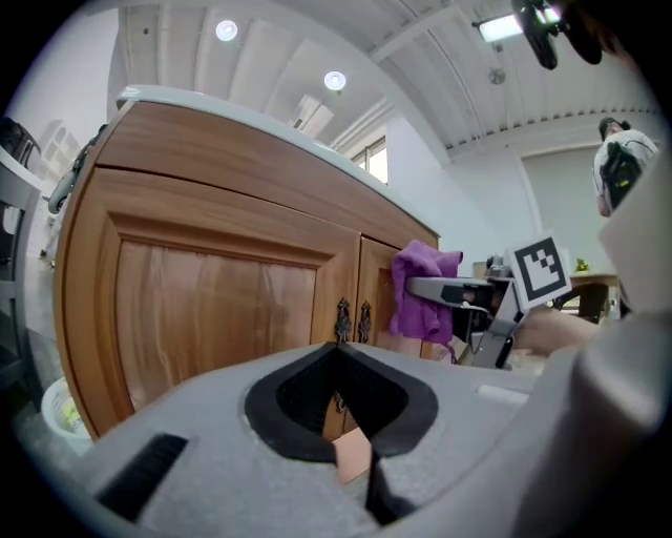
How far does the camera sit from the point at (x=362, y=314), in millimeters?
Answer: 187 mm
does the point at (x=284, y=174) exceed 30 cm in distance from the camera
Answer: no
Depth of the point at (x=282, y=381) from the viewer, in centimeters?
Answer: 6.1 cm
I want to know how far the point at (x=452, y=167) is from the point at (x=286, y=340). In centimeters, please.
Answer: 318.6 cm
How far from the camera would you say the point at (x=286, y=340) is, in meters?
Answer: 0.136 m
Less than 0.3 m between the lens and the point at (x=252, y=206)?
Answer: yes
